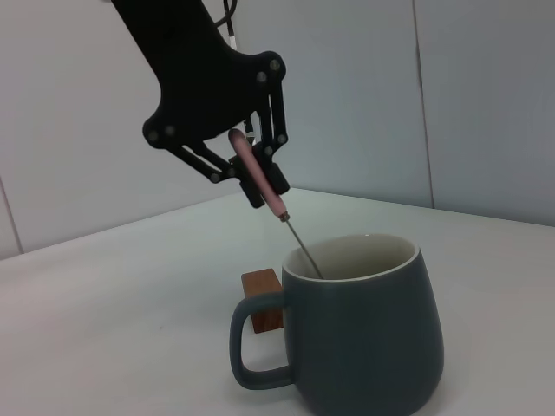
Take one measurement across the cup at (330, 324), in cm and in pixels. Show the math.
True span: about 12.0 cm
Endpoints: (231, 324), (440, 324)
Span in pixels = 440 - 231 = 209 px
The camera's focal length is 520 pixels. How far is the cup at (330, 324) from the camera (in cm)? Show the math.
Distance from the camera = focal length * true span / span in pixels = 520 * 12.0 / 209 = 29.9 cm
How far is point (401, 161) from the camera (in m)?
0.717
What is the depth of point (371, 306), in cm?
27.6
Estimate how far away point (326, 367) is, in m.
0.288
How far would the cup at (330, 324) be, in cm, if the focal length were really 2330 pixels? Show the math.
Distance from the camera = focal length * true span / span in pixels = 2330 * 12.0 / 209 = 133.8 cm
